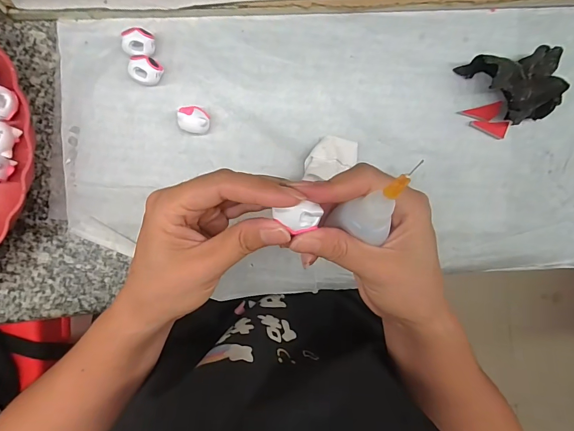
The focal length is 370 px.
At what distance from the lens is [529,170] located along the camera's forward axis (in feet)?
1.173

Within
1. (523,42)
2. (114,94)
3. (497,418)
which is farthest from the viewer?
(523,42)

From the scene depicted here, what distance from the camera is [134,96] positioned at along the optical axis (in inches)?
12.31

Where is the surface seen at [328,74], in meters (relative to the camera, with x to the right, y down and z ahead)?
(0.036, -0.124, 0.331)

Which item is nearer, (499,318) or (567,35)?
(567,35)

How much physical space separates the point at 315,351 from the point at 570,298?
4.391ft

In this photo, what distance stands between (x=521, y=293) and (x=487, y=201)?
43.13 inches

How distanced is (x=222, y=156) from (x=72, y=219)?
0.137 meters

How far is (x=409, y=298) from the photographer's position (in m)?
0.208

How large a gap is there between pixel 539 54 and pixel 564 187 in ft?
0.415

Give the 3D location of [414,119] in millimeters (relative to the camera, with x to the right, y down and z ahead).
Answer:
(116, -87, 340)

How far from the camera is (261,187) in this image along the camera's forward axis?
0.583 feet

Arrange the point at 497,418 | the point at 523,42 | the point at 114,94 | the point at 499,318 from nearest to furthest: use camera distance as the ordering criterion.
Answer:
the point at 497,418
the point at 114,94
the point at 523,42
the point at 499,318

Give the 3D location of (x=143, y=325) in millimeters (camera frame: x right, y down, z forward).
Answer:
(-81, 62, 206)

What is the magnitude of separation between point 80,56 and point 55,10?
3.5cm

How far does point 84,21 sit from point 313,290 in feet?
0.987

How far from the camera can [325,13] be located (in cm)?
32.2

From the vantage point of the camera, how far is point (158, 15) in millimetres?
305

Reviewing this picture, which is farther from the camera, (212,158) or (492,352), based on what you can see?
(492,352)

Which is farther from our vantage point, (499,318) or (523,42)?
(499,318)

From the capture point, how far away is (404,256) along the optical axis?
0.660 feet

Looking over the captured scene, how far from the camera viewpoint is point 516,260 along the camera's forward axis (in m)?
0.361

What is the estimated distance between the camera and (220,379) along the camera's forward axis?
22.5 centimetres
